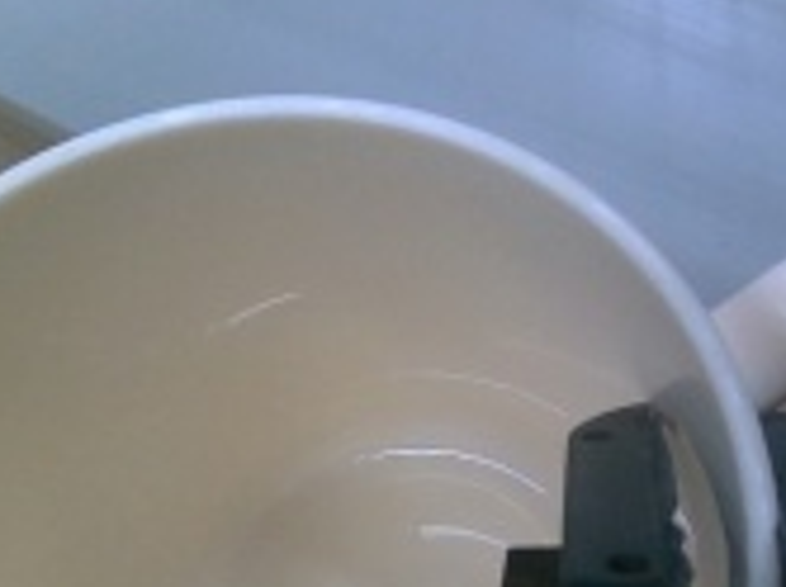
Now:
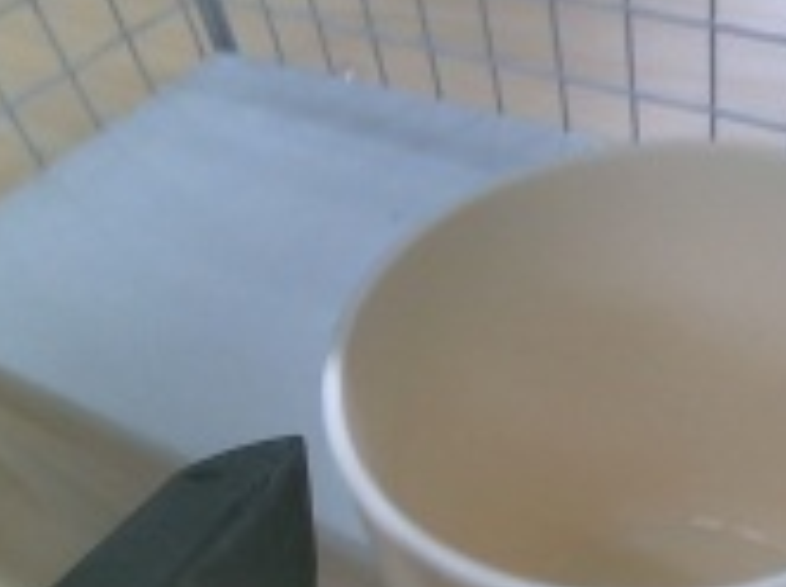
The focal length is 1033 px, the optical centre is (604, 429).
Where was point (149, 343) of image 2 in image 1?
[94, 53]
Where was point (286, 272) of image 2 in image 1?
out of view
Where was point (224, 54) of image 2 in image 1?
out of view
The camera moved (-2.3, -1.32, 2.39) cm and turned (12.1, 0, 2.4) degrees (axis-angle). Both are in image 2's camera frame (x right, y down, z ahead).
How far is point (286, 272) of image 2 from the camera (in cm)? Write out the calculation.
In image 1: out of view, so can't triangulate
Depth by eye ≈ 29.1 cm
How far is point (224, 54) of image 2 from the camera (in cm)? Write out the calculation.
In image 1: out of view, so can't triangulate
Depth by eye ≈ 38.7 cm
